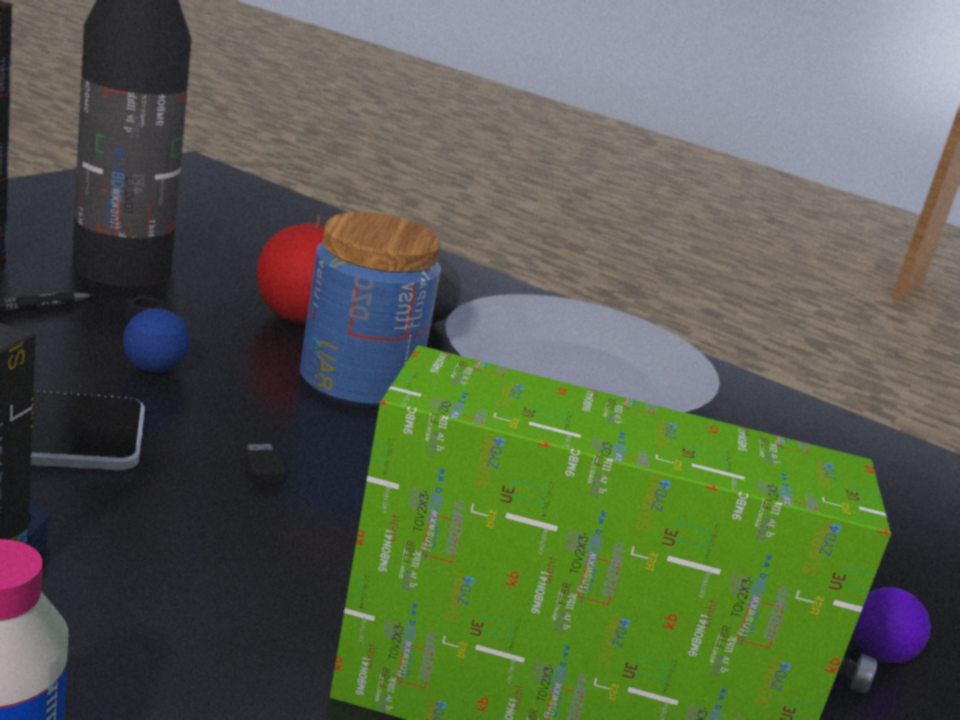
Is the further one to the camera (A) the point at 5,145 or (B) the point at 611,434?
(A) the point at 5,145

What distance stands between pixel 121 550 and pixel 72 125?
325.7cm

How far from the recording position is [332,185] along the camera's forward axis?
3.51 m

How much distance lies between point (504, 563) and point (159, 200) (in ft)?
1.70

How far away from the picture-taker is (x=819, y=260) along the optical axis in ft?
12.35

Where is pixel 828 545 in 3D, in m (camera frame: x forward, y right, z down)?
(0.455, 0.135, 0.072)

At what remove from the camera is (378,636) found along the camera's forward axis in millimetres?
512

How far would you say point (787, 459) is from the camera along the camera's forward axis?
0.49 metres

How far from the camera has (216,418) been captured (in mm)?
743

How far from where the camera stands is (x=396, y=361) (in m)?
0.78

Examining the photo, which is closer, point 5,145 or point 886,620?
point 886,620

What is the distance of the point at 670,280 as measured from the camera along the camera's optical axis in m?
3.29

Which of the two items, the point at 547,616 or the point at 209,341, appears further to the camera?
the point at 209,341

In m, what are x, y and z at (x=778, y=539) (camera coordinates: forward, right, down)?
(0.458, 0.116, 0.070)

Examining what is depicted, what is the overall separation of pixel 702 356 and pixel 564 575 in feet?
1.56

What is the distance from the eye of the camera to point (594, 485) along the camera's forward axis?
465 mm

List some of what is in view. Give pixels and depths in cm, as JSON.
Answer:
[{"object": "ball", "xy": [156, 340], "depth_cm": 75.8}]

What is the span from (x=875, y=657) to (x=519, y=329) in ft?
1.35
